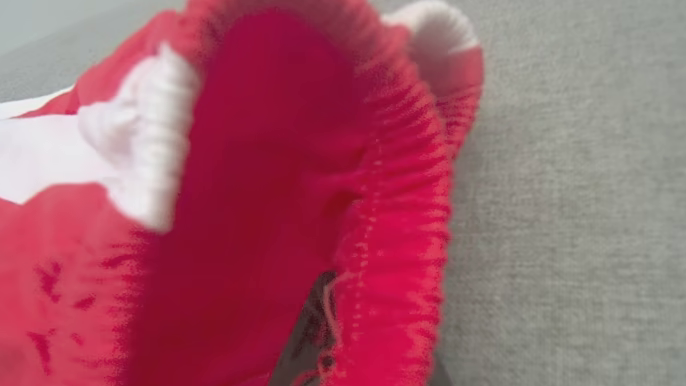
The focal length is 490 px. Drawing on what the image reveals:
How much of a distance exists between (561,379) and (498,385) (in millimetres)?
11

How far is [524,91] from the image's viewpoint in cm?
13.0

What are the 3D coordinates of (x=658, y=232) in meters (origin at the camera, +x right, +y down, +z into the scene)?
(0.058, 0.007, 0.089)

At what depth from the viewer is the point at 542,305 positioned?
0.090 meters

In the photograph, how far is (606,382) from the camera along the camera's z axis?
0.253 ft

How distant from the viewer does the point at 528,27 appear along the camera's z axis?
148mm

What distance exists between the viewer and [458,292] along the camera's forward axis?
0.100 meters

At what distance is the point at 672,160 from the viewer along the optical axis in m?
0.097

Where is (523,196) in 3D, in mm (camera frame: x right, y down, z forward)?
(40, 1, 109)

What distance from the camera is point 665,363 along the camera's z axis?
0.075m

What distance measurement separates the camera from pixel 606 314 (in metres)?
0.084

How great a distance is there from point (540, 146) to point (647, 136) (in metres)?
0.022

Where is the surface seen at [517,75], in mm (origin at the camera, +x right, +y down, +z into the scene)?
(47, -32, 135)

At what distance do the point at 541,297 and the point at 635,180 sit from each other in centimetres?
3.2

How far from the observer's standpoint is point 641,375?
0.249 ft
